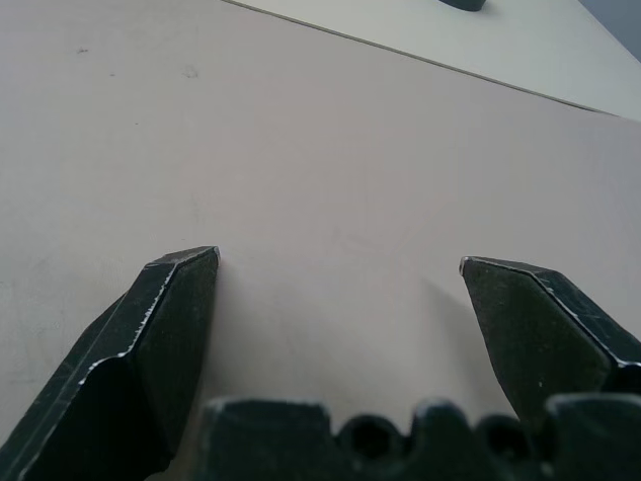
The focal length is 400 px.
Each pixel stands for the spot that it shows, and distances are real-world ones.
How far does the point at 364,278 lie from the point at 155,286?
6.3 cm

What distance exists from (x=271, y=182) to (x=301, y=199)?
0.037 feet

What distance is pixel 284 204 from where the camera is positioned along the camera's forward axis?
0.125m

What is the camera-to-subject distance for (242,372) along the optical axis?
0.296 ft

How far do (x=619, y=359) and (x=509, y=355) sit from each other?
0.078 feet

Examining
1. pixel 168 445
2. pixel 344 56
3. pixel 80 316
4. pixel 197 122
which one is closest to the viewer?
pixel 168 445

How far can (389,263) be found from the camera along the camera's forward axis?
4.77 inches

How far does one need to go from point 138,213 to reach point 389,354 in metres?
0.078

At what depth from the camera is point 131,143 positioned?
12.3 cm

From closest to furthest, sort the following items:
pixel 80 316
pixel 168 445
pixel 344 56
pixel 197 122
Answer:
pixel 168 445 < pixel 80 316 < pixel 197 122 < pixel 344 56

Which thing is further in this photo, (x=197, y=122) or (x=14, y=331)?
(x=197, y=122)

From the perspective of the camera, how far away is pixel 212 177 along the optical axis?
12.3 centimetres

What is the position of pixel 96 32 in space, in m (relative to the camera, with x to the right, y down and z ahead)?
(-0.087, -0.081, 0.153)

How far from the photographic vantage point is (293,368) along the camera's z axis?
9.4 centimetres

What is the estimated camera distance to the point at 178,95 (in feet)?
0.469

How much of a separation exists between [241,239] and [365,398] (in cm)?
5.3

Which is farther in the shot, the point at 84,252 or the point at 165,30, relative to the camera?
the point at 165,30

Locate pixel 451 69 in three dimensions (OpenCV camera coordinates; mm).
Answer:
(75, -98, 228)

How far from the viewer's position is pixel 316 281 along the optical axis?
0.111 meters

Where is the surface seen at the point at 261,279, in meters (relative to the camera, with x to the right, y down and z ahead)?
(-0.016, 0.011, 0.106)

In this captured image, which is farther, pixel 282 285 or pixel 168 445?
pixel 282 285

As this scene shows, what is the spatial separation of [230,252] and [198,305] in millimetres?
30

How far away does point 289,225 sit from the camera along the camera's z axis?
120mm
